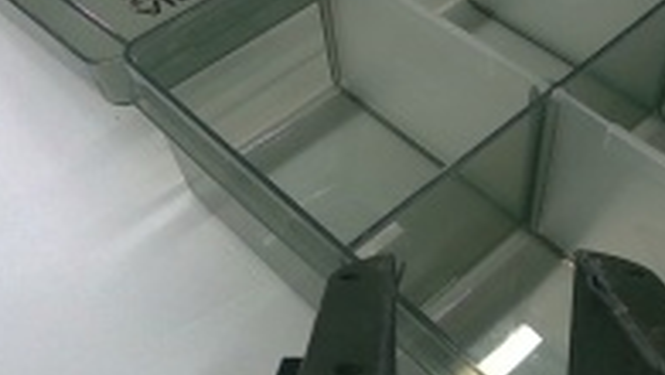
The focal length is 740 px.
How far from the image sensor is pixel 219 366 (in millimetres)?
149

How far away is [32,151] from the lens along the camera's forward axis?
0.195 metres

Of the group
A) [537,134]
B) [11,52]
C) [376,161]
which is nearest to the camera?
[537,134]

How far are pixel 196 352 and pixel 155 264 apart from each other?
25mm

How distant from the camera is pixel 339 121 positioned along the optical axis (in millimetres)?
186

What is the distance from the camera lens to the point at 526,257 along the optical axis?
154mm

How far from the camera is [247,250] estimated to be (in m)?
0.168

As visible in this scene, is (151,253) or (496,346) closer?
(496,346)

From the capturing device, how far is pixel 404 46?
0.157 m

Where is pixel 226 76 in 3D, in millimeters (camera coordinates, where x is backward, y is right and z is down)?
(-198, -26, -28)

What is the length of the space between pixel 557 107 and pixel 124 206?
10.3 centimetres

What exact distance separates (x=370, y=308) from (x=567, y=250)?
0.082m

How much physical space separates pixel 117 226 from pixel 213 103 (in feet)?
0.129

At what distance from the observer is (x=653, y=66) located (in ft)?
0.503

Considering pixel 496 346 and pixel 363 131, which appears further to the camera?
pixel 363 131

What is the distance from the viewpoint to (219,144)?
0.129 meters

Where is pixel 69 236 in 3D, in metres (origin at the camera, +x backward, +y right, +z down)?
(-0.176, -0.059, 0.012)

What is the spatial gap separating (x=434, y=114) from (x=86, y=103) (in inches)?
3.75

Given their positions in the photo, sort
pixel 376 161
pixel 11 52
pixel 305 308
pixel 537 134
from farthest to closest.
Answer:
1. pixel 11 52
2. pixel 376 161
3. pixel 305 308
4. pixel 537 134

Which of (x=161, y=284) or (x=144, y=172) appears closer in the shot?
(x=161, y=284)

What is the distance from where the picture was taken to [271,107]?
0.190 meters

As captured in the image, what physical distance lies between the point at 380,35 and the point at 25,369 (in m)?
0.101

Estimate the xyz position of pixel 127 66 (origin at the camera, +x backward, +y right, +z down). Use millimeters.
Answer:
(-146, -37, -22)
